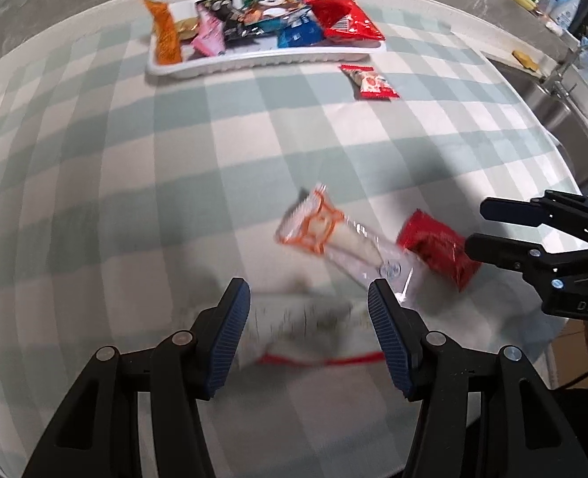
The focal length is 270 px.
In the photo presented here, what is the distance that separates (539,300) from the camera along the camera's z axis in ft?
0.759

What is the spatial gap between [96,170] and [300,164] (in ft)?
0.681

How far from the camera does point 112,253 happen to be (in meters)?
0.196

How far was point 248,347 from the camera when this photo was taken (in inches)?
7.11

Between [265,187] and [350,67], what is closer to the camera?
[265,187]

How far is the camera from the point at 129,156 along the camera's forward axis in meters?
0.227

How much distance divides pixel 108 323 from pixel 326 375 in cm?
17.4

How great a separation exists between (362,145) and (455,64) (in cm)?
38.0

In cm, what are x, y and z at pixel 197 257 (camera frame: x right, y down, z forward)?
(-7.6, 1.5, 20.6)

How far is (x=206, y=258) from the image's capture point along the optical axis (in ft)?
0.677

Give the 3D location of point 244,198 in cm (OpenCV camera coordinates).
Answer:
(-4.2, -3.4, 22.9)

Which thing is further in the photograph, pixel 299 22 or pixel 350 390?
pixel 299 22

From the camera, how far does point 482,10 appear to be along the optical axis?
440 millimetres

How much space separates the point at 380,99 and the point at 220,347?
0.329m

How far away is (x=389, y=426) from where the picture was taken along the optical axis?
0.568 ft

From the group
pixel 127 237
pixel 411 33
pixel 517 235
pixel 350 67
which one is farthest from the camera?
pixel 411 33

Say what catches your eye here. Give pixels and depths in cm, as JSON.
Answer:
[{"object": "red pack", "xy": [439, 249], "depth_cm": 20.8}, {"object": "small red-and-white pack", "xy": [369, 82], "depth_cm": 28.5}, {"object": "green-and-white checked cloth", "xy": [184, 153], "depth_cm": 23.5}, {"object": "white tray", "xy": [264, 62], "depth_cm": 28.4}]

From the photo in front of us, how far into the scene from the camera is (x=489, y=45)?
561 mm
